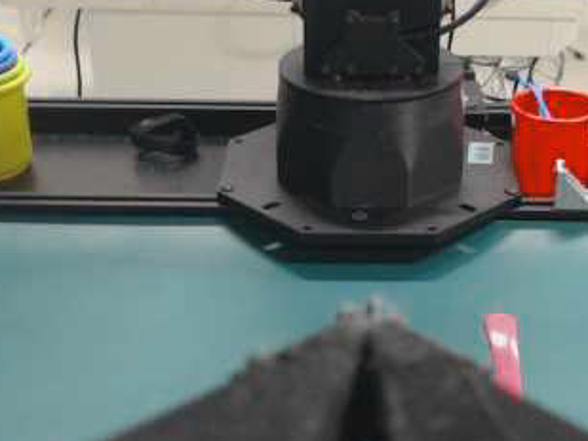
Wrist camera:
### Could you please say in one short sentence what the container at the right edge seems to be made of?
It seems to be made of plastic.

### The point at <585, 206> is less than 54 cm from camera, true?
No.

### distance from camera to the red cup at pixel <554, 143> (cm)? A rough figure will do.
86 cm.

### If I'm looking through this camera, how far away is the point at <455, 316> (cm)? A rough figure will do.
72 cm.

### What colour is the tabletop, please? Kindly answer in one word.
Teal

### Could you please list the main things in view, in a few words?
Robot base, cups, pink utensil, table, cables, gripper.

